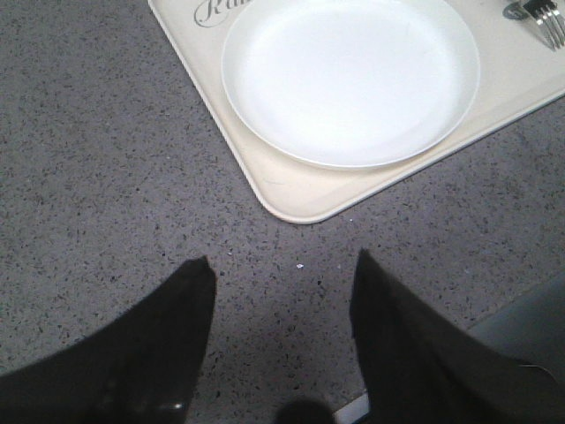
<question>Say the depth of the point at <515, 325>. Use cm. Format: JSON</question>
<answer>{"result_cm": 25}</answer>
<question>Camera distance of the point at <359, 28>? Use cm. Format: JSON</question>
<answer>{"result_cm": 35}</answer>
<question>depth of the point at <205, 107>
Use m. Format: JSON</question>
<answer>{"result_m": 0.33}</answer>
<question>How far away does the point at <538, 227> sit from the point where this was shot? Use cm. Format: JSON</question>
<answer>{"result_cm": 27}</answer>
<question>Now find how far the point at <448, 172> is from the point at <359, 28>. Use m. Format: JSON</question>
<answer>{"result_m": 0.14}</answer>
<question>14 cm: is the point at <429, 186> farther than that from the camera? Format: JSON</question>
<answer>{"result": true}</answer>
